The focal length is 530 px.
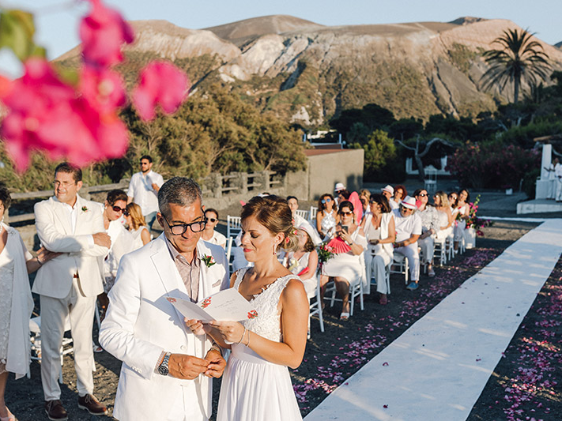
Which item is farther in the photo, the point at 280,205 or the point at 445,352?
the point at 445,352

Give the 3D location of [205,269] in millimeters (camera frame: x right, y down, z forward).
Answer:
(-401, 316, 2804)

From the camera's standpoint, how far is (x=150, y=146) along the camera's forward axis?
20.0m

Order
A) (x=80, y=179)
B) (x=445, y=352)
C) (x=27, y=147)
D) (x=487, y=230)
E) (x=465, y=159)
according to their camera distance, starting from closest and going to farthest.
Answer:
(x=27, y=147)
(x=80, y=179)
(x=445, y=352)
(x=487, y=230)
(x=465, y=159)

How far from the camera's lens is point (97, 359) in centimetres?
588

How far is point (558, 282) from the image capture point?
377 inches

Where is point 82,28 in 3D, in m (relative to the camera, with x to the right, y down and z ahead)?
(-0.23, -0.21, 0.61)

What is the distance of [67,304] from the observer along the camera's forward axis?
14.9 ft

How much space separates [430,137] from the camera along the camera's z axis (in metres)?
47.0

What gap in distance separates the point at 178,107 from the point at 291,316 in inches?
83.9

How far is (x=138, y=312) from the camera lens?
8.74 ft

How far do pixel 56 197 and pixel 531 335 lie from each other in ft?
19.0

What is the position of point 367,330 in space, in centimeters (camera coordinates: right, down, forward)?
(116, 161, 709)

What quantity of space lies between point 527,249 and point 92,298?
1143 centimetres

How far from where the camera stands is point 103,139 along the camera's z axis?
612 millimetres

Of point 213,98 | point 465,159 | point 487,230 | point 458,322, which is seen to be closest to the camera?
point 458,322

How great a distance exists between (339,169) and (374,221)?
2126 cm

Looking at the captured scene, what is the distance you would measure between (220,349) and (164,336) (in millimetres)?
394

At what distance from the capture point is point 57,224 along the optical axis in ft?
14.4

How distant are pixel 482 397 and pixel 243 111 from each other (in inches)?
875

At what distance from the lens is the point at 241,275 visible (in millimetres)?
3134

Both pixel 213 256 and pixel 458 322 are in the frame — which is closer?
pixel 213 256

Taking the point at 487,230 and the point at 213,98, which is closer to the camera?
the point at 487,230
